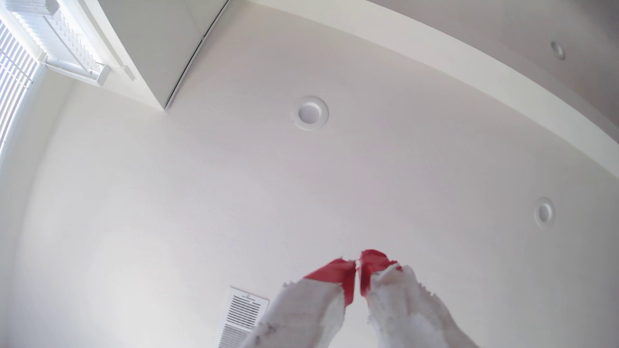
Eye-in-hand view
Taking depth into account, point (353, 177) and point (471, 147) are 0.265 m apart.
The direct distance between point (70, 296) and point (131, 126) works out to 0.407 m.
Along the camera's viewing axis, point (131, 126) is 0.726 m out.
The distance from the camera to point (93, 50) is 0.542 m.
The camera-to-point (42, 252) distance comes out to 0.663 m.
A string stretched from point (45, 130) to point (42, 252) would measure 0.282 m.
